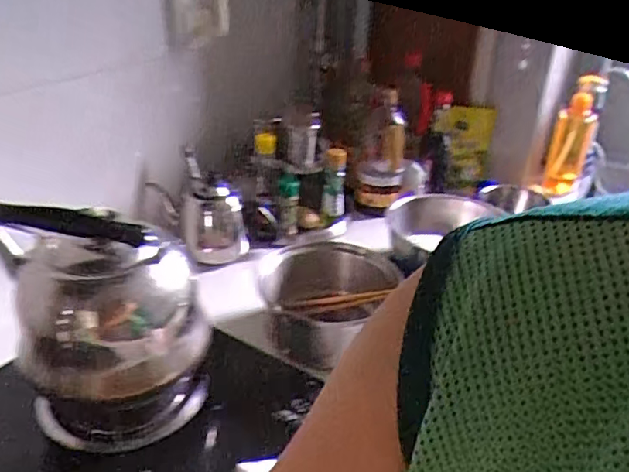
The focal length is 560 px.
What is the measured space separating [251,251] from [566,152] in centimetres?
84.0

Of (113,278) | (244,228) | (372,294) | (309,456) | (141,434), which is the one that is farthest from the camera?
(244,228)

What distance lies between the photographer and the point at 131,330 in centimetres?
62.0

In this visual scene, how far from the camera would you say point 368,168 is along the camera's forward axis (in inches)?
47.32

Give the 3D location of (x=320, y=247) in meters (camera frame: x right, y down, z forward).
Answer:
(0.010, 0.019, 0.931)

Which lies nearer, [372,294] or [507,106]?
[372,294]

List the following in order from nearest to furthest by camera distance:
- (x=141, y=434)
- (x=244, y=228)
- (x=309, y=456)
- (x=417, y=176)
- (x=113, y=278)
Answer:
(x=309, y=456), (x=113, y=278), (x=141, y=434), (x=244, y=228), (x=417, y=176)

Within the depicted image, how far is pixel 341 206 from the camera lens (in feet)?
3.898

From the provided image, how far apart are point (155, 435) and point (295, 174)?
598 millimetres

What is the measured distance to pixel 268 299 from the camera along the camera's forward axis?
0.873 meters

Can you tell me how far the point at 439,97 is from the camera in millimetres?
1242

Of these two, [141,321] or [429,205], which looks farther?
[429,205]

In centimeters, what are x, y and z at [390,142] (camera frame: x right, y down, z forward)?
(16.4, -20.2, 121.6)

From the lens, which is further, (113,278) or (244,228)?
(244,228)

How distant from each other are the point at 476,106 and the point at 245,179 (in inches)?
25.02

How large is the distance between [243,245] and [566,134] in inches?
33.26

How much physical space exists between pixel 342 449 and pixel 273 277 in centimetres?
61.8

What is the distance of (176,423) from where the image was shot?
28.53 inches

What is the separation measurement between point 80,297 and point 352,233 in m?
0.678

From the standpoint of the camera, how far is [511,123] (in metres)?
1.360

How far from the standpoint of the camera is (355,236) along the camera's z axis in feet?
3.856

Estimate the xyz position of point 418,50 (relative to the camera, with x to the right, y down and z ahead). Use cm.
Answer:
(23.0, -40.8, 124.0)

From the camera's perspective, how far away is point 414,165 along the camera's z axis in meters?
1.268
